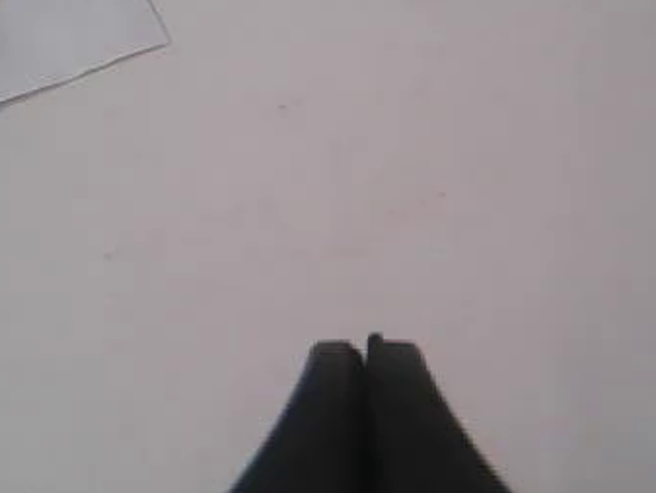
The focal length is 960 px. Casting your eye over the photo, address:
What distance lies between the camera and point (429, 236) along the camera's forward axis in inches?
12.46

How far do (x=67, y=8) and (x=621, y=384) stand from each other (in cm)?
27.9

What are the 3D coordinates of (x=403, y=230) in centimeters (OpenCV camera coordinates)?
(2.5, -0.5, 31.9)

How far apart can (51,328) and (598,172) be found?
18.8cm

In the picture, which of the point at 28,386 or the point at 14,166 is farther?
the point at 14,166

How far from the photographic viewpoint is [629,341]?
28.4 centimetres

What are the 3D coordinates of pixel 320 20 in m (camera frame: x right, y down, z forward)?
(-0.003, -0.094, 0.393)

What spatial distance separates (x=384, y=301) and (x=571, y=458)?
2.89 inches

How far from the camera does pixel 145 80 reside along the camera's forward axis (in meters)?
0.379

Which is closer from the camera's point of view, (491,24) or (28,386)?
(28,386)

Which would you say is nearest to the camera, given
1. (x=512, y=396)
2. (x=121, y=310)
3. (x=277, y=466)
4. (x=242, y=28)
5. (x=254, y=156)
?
(x=277, y=466)

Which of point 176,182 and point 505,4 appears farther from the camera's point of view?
point 505,4

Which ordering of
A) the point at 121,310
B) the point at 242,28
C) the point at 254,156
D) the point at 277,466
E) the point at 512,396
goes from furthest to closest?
the point at 242,28
the point at 254,156
the point at 121,310
the point at 512,396
the point at 277,466

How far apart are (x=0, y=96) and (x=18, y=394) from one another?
0.141 metres

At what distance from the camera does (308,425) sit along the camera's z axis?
0.096 meters

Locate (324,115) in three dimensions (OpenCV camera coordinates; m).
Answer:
(-0.002, -0.049, 0.357)

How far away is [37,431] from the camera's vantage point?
28.2cm

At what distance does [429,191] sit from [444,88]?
5.4 cm

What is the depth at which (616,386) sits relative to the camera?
0.274 meters

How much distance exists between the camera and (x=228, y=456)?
270 millimetres

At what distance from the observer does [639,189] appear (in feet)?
1.057

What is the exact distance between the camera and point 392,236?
1.043 feet

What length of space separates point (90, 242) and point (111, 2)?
5.29 inches
